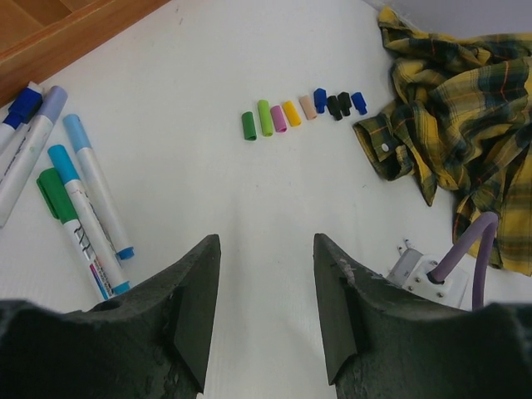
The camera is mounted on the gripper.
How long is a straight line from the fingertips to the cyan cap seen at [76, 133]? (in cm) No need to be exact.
19

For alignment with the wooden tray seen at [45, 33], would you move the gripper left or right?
left

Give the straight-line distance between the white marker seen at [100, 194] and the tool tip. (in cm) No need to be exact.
16

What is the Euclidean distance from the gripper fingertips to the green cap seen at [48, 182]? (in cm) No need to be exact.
18

